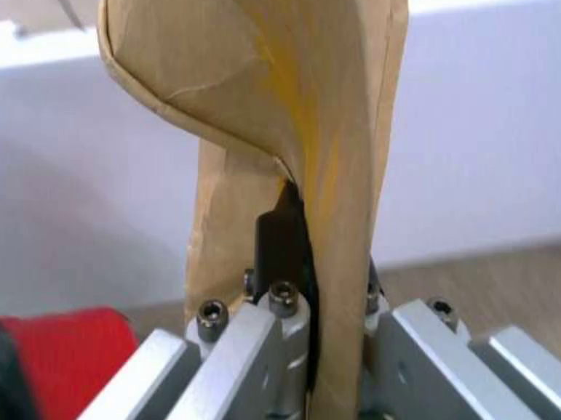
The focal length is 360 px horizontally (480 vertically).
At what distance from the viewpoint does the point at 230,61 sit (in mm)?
112

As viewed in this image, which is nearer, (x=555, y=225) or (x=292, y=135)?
(x=292, y=135)

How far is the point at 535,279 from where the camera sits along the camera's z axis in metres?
0.68

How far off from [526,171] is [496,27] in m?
0.23

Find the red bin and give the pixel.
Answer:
(64, 357)

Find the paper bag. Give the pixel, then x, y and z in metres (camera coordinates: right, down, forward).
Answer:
[268, 88], at (-0.004, -0.029, 0.112)

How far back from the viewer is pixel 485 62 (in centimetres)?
38.7

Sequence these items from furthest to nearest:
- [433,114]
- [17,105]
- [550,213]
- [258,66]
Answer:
[550,213] → [433,114] → [17,105] → [258,66]

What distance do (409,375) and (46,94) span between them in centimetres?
37.7

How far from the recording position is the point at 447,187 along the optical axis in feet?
1.70

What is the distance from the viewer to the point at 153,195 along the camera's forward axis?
0.44 metres

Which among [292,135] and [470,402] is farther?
[292,135]

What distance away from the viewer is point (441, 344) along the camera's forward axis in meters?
0.08

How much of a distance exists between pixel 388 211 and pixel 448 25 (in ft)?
0.75

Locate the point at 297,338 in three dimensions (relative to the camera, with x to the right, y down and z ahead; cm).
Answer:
(0.4, 2.5, 9.1)

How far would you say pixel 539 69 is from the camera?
1.327 ft

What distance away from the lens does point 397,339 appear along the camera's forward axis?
8.3 cm

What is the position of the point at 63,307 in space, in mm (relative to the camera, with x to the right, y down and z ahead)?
(-364, 122, 578)

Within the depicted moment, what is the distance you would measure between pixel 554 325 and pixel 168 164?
686 millimetres
